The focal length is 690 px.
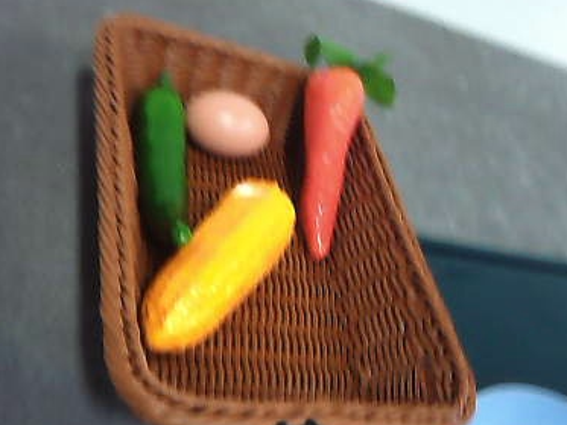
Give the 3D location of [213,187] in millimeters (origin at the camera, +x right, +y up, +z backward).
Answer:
(-46, 16, -463)

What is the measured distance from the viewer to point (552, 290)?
1.883 ft

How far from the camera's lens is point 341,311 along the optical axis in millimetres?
436

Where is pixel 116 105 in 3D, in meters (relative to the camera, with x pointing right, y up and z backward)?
(-0.093, 0.059, -0.395)

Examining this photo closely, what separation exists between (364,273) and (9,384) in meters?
0.22

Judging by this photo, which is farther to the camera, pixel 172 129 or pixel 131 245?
pixel 172 129

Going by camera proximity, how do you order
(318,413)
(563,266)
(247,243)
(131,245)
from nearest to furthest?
1. (318,413)
2. (131,245)
3. (247,243)
4. (563,266)

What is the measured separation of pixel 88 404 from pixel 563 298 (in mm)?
408

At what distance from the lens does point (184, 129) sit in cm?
45.7

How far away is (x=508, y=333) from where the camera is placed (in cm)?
51.0

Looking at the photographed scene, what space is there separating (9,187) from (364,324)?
225 mm

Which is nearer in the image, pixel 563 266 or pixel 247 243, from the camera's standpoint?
pixel 247 243

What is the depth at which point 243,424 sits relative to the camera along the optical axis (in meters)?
0.29

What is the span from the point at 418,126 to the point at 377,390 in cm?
35.1

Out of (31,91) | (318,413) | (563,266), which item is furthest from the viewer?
(563,266)

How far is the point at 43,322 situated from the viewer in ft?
1.17

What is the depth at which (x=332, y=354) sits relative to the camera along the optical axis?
16.24 inches

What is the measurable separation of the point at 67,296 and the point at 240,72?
212 millimetres

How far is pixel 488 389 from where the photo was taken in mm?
458

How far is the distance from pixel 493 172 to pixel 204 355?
41.4 cm

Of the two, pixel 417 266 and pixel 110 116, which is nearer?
pixel 110 116

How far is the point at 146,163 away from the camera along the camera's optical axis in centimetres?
42.0

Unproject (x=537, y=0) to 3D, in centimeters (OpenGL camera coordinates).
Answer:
(32.2, 26.8, -90.1)
